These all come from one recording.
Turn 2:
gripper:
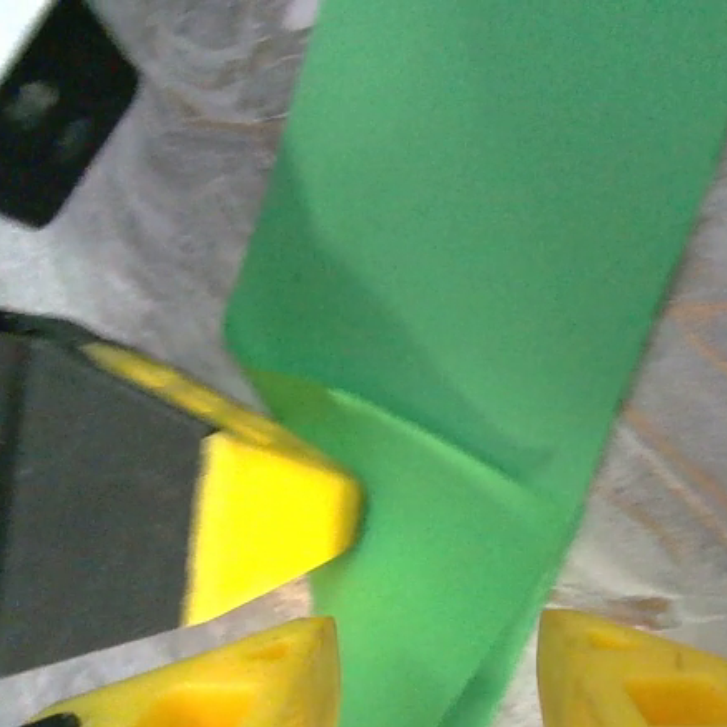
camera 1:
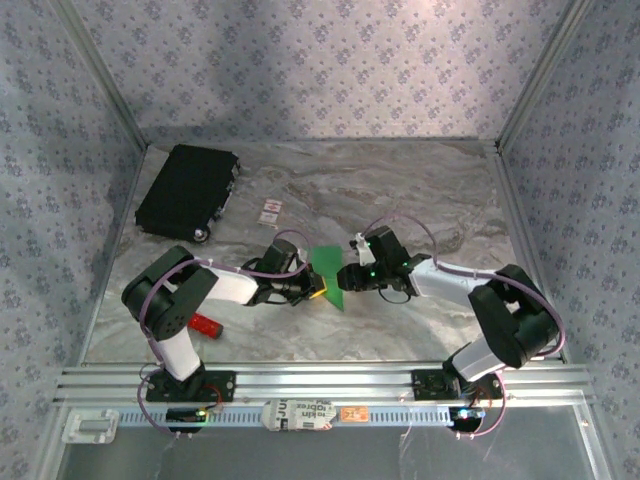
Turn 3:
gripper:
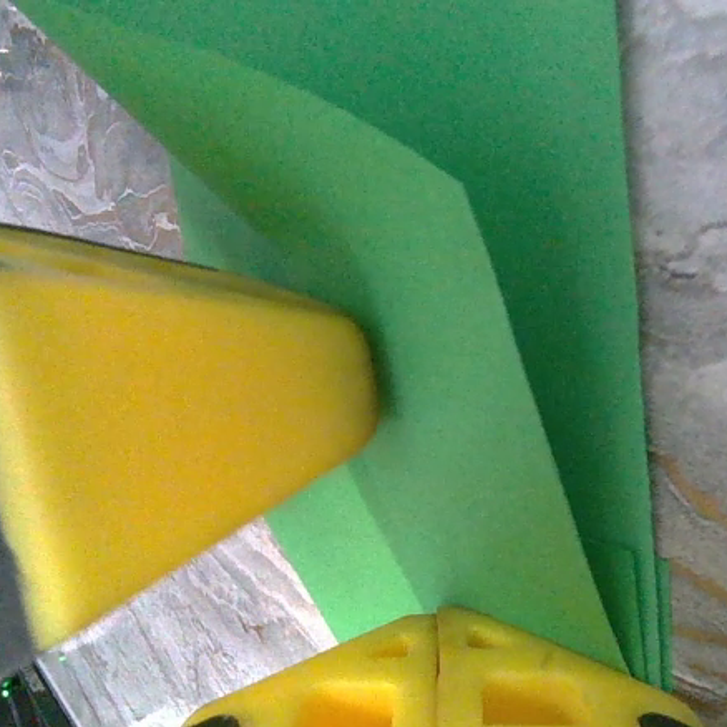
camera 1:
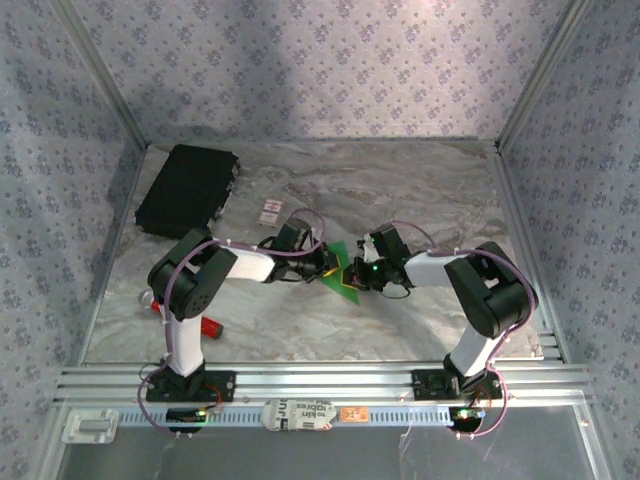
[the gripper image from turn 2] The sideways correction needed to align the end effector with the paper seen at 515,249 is 1.5 centimeters to the right.
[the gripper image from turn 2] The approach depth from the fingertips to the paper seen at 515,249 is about 5.6 centimeters.
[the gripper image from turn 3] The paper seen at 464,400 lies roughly 3.7 centimeters from the fingertips.
